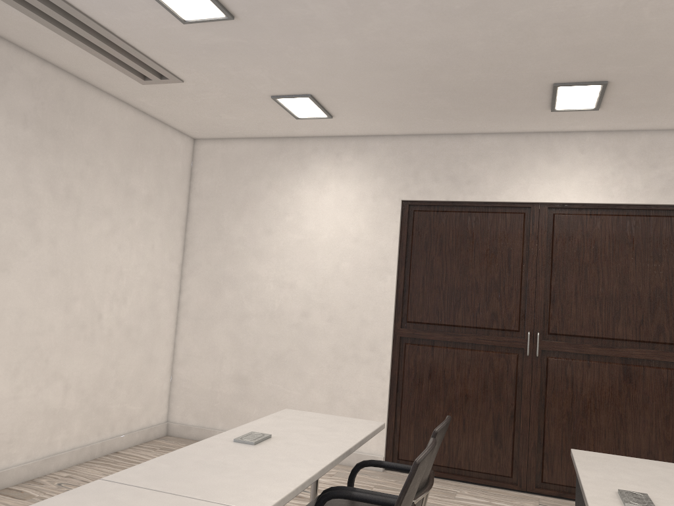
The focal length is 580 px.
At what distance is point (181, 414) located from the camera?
5.63m

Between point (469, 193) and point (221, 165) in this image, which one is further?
point (221, 165)

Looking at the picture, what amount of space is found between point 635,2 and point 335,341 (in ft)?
11.3

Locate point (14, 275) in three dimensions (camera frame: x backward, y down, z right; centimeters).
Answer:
(-393, 15, -217)

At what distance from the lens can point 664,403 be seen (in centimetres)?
442

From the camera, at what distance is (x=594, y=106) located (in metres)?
4.15

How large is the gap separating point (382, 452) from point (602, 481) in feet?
9.52

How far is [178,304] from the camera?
577 cm

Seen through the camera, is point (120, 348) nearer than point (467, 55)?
No

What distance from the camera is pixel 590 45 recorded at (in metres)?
3.25

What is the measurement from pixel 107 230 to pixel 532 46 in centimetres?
346

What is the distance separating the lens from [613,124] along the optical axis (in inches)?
179

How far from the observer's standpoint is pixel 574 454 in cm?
269

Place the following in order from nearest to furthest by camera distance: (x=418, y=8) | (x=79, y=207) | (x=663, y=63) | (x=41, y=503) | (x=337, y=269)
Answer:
(x=41, y=503) → (x=418, y=8) → (x=663, y=63) → (x=79, y=207) → (x=337, y=269)

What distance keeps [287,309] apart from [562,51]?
3.18 meters

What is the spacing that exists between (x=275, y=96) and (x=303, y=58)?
77 centimetres

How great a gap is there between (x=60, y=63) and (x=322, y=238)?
8.23 feet

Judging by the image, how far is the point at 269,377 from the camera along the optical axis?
539cm

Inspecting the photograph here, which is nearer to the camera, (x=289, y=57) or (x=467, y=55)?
(x=467, y=55)

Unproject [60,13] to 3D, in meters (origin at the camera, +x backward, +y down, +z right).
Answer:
(-3.35, -1.37, -1.59)

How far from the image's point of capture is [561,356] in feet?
15.4

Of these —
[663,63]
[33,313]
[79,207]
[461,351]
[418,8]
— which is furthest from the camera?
[461,351]

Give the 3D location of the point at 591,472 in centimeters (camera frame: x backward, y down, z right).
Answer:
(-240, 90, 105)
